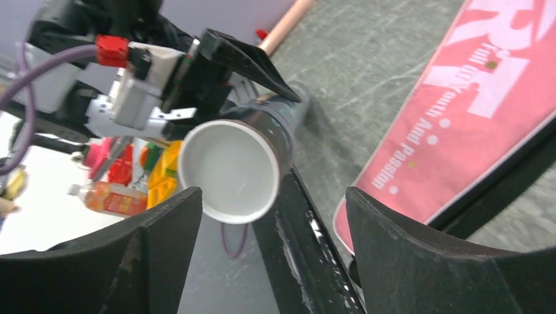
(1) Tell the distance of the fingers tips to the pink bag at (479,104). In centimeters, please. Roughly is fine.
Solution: 30 centimeters
